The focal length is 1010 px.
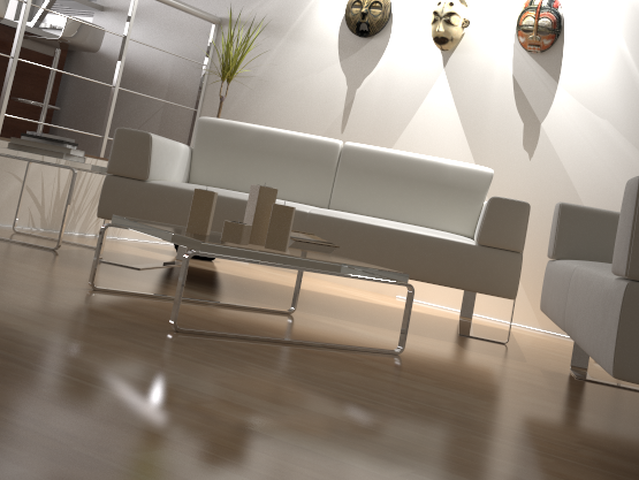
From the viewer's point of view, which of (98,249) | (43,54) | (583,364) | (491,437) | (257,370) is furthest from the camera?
(43,54)

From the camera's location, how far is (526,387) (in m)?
3.05

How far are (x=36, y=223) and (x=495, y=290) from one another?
270cm

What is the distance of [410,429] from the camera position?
2104 millimetres

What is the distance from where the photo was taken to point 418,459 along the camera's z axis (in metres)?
1.85

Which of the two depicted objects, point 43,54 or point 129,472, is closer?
point 129,472

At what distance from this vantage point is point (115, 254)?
494 cm

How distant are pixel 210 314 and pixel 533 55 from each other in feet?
9.06

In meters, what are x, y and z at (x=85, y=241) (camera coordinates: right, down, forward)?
(-1.24, 0.00, 5.45)

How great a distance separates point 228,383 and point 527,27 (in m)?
3.61

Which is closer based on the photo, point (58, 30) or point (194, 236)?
point (194, 236)

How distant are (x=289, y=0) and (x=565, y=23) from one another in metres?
1.83

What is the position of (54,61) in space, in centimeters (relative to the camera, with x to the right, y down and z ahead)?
(-173, -116, 653)

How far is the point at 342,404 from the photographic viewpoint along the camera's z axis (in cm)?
224

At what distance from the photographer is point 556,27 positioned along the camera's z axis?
5.21 meters

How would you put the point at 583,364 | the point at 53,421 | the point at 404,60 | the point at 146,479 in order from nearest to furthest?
1. the point at 146,479
2. the point at 53,421
3. the point at 583,364
4. the point at 404,60

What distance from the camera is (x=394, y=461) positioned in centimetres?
181

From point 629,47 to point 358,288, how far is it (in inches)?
78.3

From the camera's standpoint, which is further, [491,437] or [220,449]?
[491,437]

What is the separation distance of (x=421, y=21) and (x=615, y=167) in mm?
1420

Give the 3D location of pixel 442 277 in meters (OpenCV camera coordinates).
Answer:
(0.49, 0.15, 4.10)

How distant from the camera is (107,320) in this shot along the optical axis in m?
2.79

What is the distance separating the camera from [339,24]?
5993 millimetres
